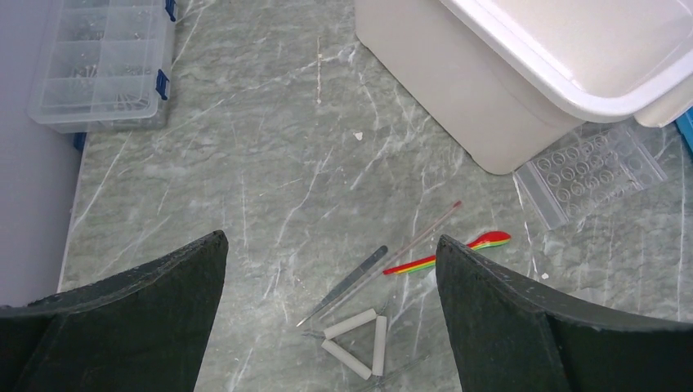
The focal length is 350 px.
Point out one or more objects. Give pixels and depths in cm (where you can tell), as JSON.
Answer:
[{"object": "clear organizer box", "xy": [103, 61]}, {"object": "rainbow spoon", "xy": [491, 239], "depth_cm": 38.0}, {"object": "thin glass rod", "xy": [435, 223]}, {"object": "metal triangle", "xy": [358, 343], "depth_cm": 35.2}]

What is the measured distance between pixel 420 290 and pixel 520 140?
17.9cm

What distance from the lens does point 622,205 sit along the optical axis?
40.3 centimetres

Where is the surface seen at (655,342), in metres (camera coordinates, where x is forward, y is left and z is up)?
(0.046, -0.040, -0.019)

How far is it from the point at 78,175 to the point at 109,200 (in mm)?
63

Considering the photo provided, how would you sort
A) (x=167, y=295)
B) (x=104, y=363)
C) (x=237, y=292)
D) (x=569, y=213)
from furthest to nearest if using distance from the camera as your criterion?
(x=569, y=213) → (x=237, y=292) → (x=167, y=295) → (x=104, y=363)

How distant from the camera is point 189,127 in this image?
0.426 metres

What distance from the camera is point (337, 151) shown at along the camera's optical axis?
41.9 cm

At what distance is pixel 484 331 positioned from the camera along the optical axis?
0.315ft

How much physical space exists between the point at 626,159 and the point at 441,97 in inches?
9.58

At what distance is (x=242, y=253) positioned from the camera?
0.379 metres

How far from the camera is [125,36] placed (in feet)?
1.364

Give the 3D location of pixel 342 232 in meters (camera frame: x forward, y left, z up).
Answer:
(0.388, 0.003, -0.037)

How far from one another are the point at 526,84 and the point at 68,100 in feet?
1.529

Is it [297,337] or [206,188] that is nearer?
[297,337]

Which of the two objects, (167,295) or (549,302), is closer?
(549,302)

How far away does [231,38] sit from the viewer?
46.8 centimetres

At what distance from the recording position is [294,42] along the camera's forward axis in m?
0.468
